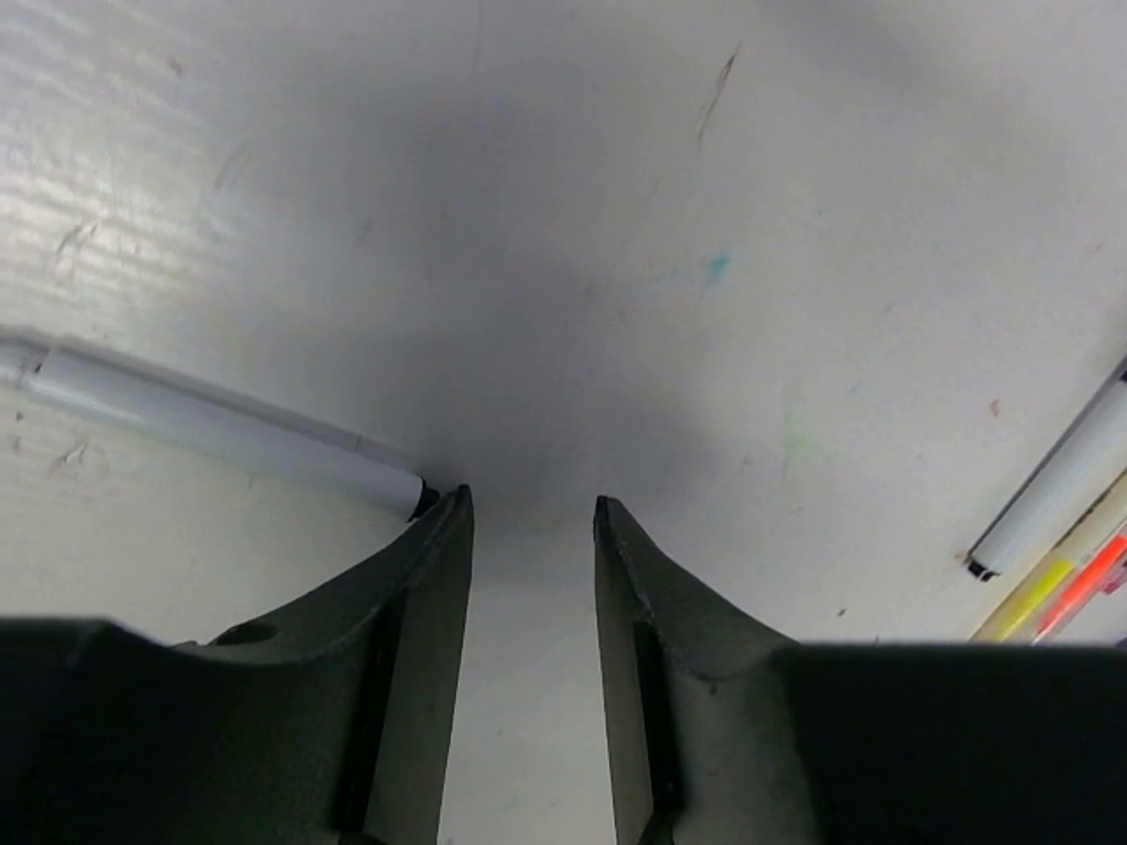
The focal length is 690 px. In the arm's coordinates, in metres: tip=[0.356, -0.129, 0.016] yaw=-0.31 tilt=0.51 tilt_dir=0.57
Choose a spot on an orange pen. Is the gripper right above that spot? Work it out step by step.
Orange pen: at (1085, 585)
Spot straight below the gripper: (524, 492)
Gap right in the image ≈ 0.202 m
Gap up in the image ≈ -0.076 m
Image right, in the arm's axes = (cos(yaw), sin(yaw)) = (cos(-0.31), sin(-0.31)) = (0.952, -0.305)
Image up, in the arm's axes = (-sin(yaw), cos(yaw)) = (0.305, 0.952)
Move = gap right × image right + gap up × image up = 0.202 × (0.952, -0.305) + (-0.076) × (0.305, 0.952) = (0.169, -0.134) m
New position = tip + move = (0.356, -0.129) + (0.169, -0.134) = (0.525, -0.263) m
Length of the move = √(0.169² + (-0.134)²) = 0.216 m
Lined up (within 0.02 m)? 0.216 ≥ 0.02, so no
